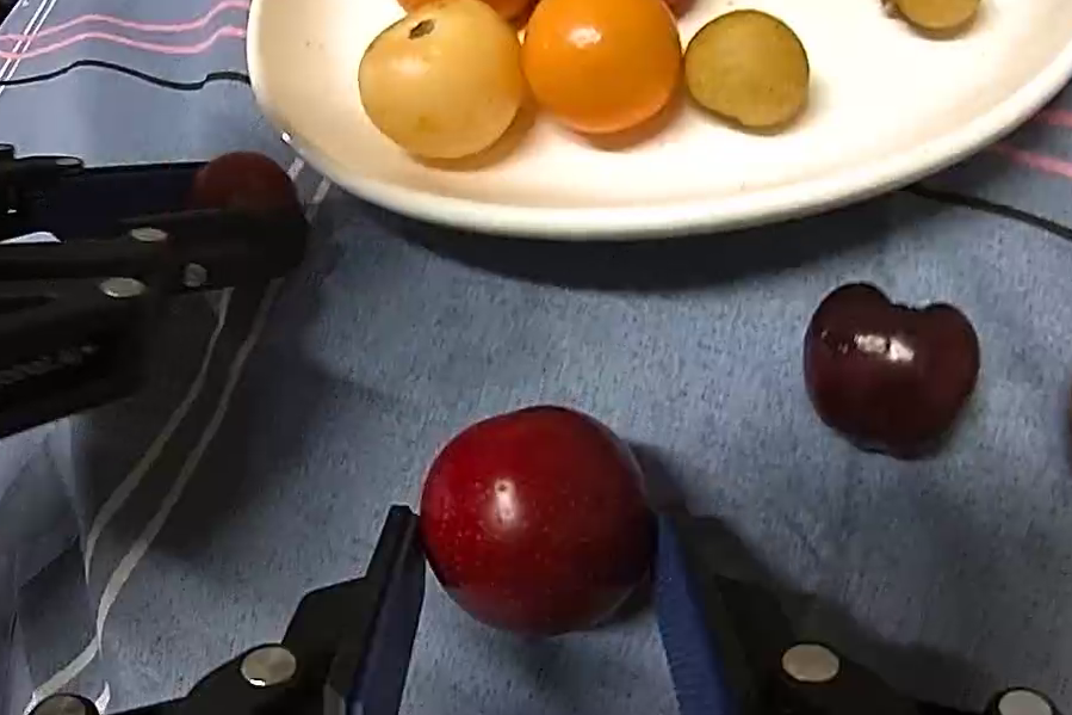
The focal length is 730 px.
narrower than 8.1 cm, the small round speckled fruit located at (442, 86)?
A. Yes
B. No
A
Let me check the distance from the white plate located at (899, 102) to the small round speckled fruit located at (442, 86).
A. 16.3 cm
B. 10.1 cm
B
